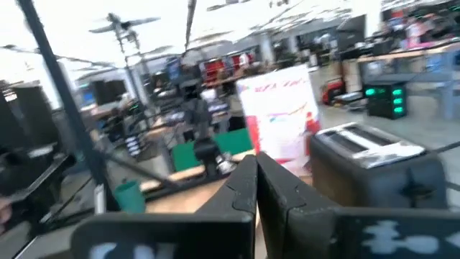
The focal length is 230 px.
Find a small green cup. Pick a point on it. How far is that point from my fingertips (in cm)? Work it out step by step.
Where the fingertips would meet: at (252, 168), depth: about 10.9 cm
Small green cup: at (128, 193), depth: about 69.3 cm
Forward = object depth - fingertip depth = 69.3 - 10.9 = 58.4 cm
Right of the fingertips: about -31.4 cm
Down from the fingertips: about 17.6 cm
Distance = sqrt(forward^2 + right^2 + down^2) = sqrt(58.4^2 + (-31.4)^2 + 17.6^2) = 68.6 cm
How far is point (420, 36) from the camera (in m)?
2.919
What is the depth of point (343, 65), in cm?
432.9
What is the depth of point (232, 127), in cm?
245.1
